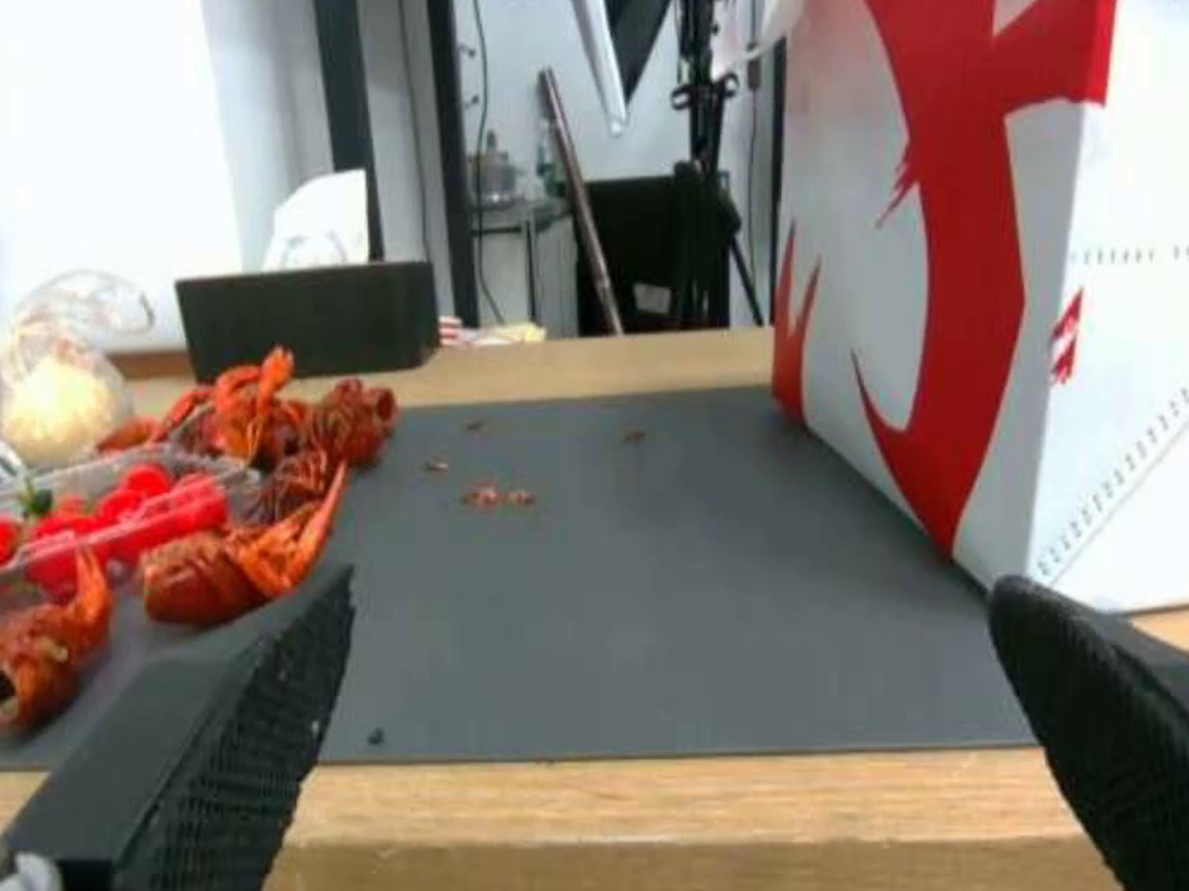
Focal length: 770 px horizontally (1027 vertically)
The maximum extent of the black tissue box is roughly 24.5 cm.
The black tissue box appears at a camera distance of 75.6 cm.
